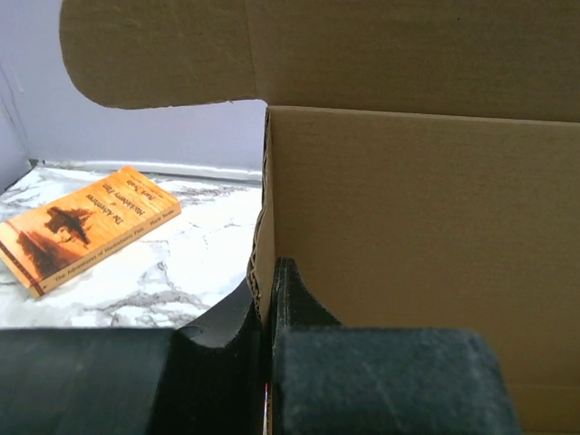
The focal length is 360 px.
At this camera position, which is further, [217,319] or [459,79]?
[459,79]

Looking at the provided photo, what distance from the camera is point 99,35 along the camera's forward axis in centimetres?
9.2

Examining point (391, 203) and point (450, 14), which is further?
point (391, 203)

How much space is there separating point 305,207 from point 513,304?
0.122 m

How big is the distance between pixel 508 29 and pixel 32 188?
551 millimetres

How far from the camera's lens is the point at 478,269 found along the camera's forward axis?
0.162m

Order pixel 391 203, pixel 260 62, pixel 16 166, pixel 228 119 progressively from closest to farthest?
pixel 260 62 → pixel 391 203 → pixel 228 119 → pixel 16 166

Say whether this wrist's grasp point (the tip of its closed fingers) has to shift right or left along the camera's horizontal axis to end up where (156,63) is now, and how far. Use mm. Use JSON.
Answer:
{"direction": "left", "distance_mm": 31}

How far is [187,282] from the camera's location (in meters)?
0.362

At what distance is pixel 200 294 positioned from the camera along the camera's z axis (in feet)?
1.154

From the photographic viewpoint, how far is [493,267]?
162 millimetres

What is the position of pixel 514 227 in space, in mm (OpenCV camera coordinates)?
(93, 2, 148)

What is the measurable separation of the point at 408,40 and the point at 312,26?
0.092ft

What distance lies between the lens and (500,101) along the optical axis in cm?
11.6

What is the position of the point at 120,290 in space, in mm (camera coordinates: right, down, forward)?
(-171, 68, 351)

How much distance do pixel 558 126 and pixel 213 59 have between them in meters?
0.117

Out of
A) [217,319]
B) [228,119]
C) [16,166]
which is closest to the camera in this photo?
[217,319]

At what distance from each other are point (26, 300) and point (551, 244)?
417 mm

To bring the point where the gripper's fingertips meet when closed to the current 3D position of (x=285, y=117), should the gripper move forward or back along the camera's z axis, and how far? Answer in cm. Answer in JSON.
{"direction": "back", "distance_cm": 3.3}

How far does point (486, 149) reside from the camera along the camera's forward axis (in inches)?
4.97

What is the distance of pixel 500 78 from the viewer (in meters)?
0.110

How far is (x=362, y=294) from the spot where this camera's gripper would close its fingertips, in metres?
0.048

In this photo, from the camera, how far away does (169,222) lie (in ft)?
1.406

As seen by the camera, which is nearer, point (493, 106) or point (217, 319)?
point (217, 319)

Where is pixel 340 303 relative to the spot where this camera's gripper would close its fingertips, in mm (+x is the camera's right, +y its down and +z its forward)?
(30, 21, 25)

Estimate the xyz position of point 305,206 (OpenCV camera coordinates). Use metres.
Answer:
(0.005, -0.006, 0.140)

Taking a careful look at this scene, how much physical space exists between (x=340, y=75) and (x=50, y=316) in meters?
0.348
